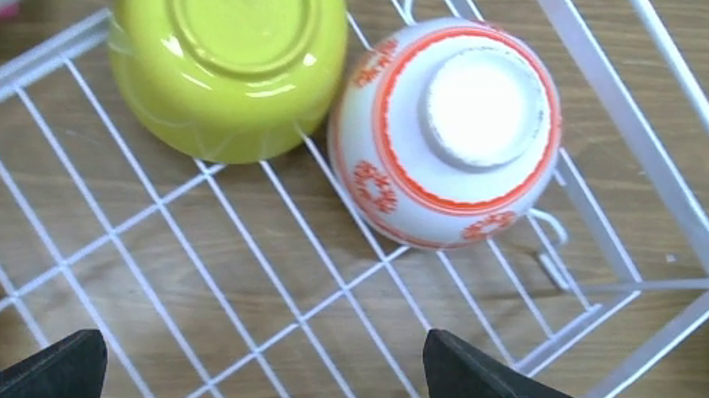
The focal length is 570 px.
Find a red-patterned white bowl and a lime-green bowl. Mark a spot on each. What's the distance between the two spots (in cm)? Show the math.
Red-patterned white bowl: at (446, 128), depth: about 22.6 cm
Lime-green bowl: at (228, 34), depth: about 22.4 cm
Gap in the image plane: about 9.4 cm
Depth gap = 22.6 - 22.4 = 0.2 cm
Total distance = sqrt(gap in the image plane^2 + depth gap^2) = sqrt(9.4^2 + 0.2^2) = 9.4 cm
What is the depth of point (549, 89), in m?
0.25
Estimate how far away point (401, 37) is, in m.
0.25
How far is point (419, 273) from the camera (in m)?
0.33
